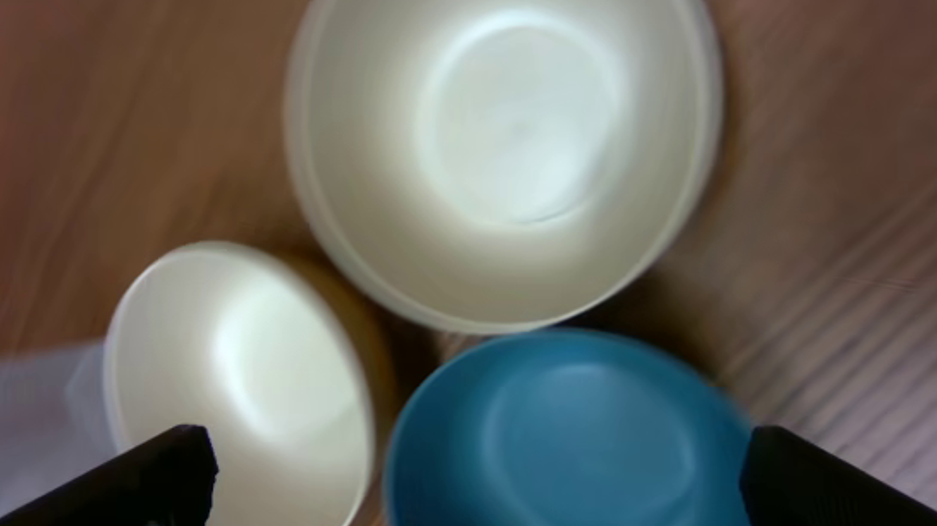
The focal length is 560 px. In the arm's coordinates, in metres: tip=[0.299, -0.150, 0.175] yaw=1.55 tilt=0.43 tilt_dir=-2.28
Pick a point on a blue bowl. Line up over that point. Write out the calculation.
Blue bowl: pixel (564, 461)
Where the gripper would land: (584, 291)
Gap right in the picture ≈ -0.013 m
Gap up in the picture ≈ -0.100 m
Picture right, in the arm's axes = (cos(yaw), sin(yaw)) = (cos(1.55), sin(1.55)) = (0.021, 1.000)
Picture up, in the arm's axes = (-sin(yaw), cos(yaw)) = (-1.000, 0.021)
Move = gap right × picture right + gap up × picture up = -0.013 × (0.021, 1.000) + (-0.100) × (-1.000, 0.021) = (0.100, -0.015) m
Goal = tip + move = (0.299, -0.150) + (0.100, -0.015) = (0.399, -0.165) m
Distance to move = √(0.100² + (-0.015)²) = 0.101 m
Lined up already (within 0.02 m)? 0.101 ≥ 0.02, so no
